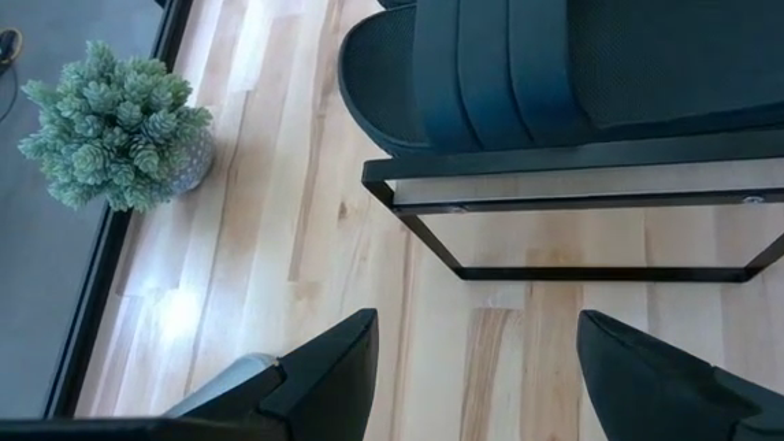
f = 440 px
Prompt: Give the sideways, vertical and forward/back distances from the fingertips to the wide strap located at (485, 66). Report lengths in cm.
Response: 0.8 centimetres to the right; 6.4 centimetres up; 9.0 centimetres forward.

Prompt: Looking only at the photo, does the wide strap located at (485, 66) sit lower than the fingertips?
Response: No.

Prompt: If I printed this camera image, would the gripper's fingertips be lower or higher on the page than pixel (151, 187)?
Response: Lower.

